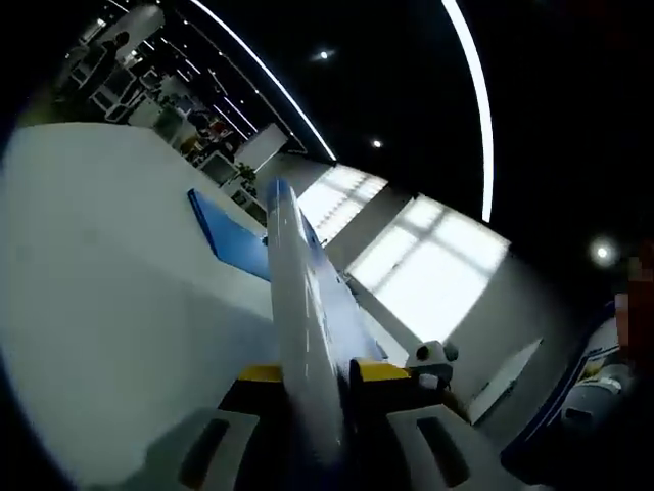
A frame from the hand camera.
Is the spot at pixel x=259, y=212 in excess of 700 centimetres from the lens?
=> Nope
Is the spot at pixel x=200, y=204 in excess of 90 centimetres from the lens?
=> Nope
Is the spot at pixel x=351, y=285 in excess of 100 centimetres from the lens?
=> Yep
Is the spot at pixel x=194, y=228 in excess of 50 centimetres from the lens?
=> Nope
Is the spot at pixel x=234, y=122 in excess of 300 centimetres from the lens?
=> Yep
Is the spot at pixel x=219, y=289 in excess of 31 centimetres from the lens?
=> Nope
